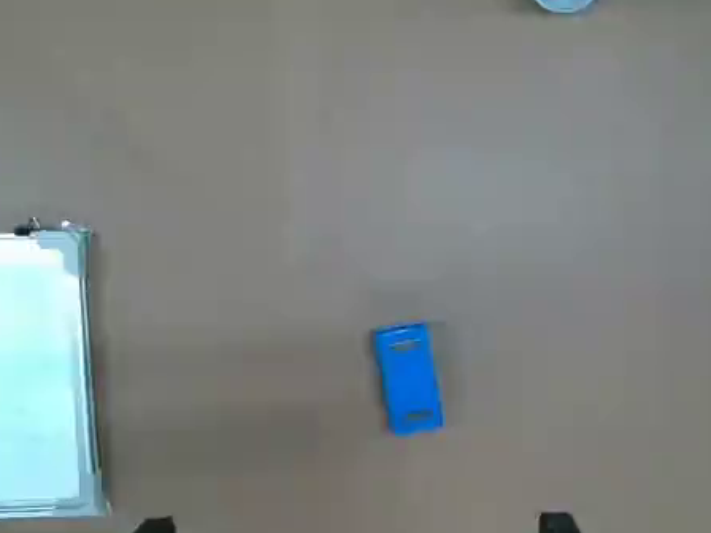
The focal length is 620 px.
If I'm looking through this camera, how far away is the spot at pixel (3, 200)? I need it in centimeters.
Somewhere near 65.0 centimeters.
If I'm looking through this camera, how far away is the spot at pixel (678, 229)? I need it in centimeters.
Somewhere near 62.8 centimeters.
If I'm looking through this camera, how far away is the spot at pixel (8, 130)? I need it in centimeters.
Somewhere near 64.9 centimeters.
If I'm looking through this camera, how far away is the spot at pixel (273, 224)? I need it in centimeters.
Somewhere near 64.2 centimeters.
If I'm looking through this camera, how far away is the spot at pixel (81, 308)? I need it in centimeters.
Somewhere near 63.9 centimeters.
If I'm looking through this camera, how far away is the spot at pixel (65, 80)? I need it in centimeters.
Somewhere near 64.5 centimeters.
